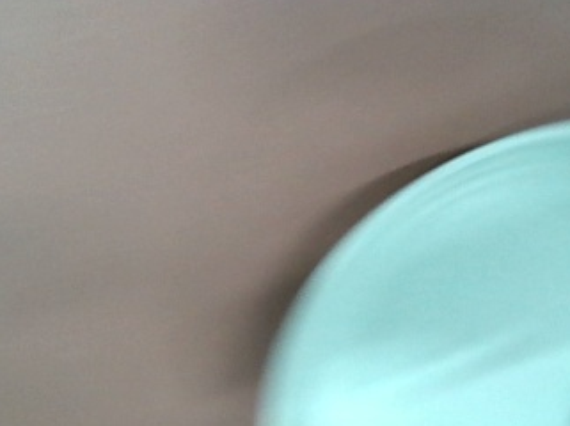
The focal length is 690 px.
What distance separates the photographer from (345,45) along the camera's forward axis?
0.681 ft

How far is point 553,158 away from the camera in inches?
8.38

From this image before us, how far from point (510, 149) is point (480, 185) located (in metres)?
0.016

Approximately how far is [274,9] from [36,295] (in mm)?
116

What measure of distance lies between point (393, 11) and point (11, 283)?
145 millimetres

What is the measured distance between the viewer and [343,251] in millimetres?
204

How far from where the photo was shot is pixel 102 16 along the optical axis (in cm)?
20.4

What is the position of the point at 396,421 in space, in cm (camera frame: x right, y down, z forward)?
(4.1, 7.6, 24.3)

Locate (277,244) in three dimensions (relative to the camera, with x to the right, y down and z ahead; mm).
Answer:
(-2, 10, 226)

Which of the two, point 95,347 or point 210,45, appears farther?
point 95,347

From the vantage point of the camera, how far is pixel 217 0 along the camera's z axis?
0.203 m

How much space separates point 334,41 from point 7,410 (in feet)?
0.540

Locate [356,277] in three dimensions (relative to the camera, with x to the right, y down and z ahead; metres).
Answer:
(0.023, 0.021, 0.219)

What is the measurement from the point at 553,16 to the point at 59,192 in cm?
15.8

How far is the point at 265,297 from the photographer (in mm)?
232

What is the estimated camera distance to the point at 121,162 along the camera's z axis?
216 mm

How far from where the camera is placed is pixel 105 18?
0.204 meters

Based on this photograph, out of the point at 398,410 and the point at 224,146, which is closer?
the point at 224,146

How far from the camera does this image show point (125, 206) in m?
0.221

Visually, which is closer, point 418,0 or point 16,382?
point 418,0

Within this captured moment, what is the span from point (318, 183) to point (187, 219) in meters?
0.043
